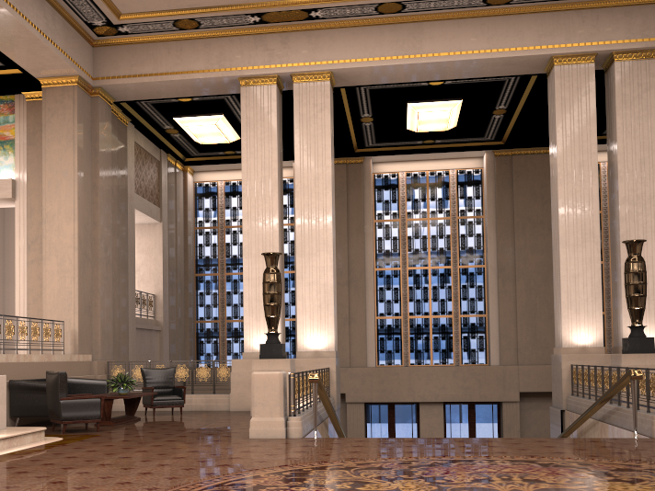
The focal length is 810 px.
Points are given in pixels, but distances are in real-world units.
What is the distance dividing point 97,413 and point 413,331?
1275 centimetres

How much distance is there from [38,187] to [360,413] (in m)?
10.1

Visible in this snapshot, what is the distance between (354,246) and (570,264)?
8066 millimetres

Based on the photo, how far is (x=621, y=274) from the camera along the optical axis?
580 inches

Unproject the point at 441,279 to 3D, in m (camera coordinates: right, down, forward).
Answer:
(3.08, 0.93, 22.32)

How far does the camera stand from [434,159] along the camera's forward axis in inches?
895

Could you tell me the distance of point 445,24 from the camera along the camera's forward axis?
50.7ft

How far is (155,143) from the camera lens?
2029 cm

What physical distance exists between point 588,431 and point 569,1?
767 cm

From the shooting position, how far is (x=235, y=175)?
914 inches

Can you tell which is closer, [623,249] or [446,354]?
[623,249]

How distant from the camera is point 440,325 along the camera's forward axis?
72.7 ft

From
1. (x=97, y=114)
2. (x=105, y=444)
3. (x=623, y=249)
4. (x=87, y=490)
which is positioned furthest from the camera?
(x=97, y=114)

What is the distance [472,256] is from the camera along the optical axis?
22331 millimetres

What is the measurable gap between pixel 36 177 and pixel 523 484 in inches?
499

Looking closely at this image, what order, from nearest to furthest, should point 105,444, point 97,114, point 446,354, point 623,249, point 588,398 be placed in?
point 105,444 < point 588,398 < point 623,249 < point 97,114 < point 446,354

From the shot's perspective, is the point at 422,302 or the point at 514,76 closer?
the point at 514,76

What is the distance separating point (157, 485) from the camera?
609 cm

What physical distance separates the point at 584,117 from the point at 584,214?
176 cm

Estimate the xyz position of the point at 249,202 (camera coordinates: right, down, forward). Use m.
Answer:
(-1.49, -0.81, 15.52)

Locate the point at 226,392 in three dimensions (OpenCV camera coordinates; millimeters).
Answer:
(-2716, 3955, 21519)

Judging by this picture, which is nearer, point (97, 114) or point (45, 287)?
point (45, 287)

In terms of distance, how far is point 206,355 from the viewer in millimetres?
22627
